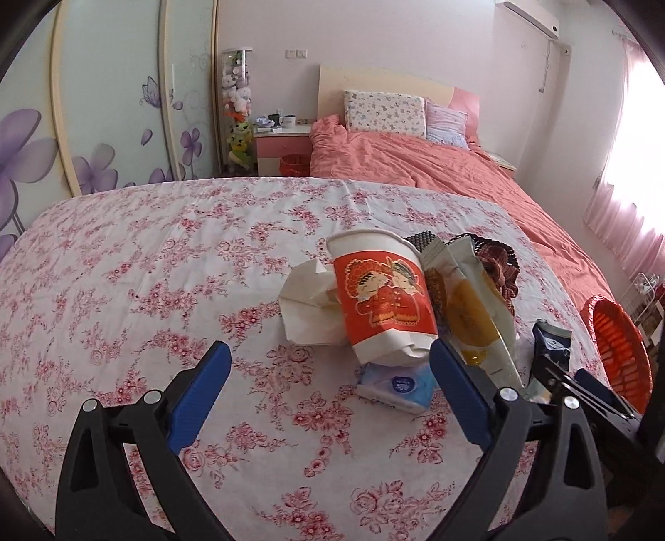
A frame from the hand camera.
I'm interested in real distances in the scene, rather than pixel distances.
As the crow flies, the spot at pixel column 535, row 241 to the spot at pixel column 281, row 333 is four feet.
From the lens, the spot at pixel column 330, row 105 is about six feet away.
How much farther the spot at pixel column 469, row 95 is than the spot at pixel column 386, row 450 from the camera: five feet.
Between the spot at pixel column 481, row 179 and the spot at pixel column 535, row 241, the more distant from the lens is the spot at pixel column 481, row 179.
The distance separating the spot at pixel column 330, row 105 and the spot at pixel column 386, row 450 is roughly seven feet.
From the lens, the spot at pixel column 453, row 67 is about five feet away.
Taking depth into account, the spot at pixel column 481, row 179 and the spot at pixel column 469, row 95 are four feet apart.
